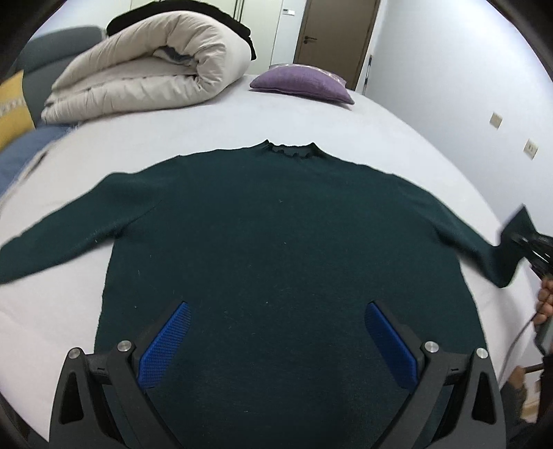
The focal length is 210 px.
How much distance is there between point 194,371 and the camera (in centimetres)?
13.2

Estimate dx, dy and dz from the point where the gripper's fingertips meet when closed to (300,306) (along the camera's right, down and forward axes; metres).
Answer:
(0.021, 0.025, 0.052)

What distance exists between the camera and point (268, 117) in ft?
1.588

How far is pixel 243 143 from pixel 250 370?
0.368 meters

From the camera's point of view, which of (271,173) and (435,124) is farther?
(435,124)

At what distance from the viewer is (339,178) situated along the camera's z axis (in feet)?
1.064

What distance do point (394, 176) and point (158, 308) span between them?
44.0 cm

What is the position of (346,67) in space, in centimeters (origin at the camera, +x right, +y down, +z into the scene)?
(86.6, -215.4, 189.5)

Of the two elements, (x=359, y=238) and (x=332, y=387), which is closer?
(x=332, y=387)

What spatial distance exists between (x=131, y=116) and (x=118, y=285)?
59.9 centimetres

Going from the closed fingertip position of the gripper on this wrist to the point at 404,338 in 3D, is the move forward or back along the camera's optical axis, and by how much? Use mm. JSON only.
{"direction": "back", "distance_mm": 59}

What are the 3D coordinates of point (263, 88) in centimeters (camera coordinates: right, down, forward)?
(-5.2, -60.2, 68.7)

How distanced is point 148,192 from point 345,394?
31.3cm

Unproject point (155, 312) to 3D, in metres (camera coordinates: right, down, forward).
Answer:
(-0.106, 0.064, 0.155)

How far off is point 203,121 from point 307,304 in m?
0.468

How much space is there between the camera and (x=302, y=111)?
56.9 cm

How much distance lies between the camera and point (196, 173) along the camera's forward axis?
0.279 meters

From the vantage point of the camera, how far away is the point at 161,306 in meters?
0.160

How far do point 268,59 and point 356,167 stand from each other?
196.5 cm

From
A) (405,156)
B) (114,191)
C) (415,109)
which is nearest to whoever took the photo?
(114,191)

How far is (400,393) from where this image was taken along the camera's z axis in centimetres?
13.2

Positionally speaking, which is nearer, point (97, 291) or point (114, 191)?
point (97, 291)

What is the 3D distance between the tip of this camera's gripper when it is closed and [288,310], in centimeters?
5.7

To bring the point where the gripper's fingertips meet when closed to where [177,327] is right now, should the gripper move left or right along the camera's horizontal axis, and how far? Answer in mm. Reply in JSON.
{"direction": "left", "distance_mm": 48}

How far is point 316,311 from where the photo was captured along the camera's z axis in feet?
0.596

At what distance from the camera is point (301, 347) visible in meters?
0.159

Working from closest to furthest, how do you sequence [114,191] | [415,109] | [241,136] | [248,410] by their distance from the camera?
[248,410] → [114,191] → [241,136] → [415,109]
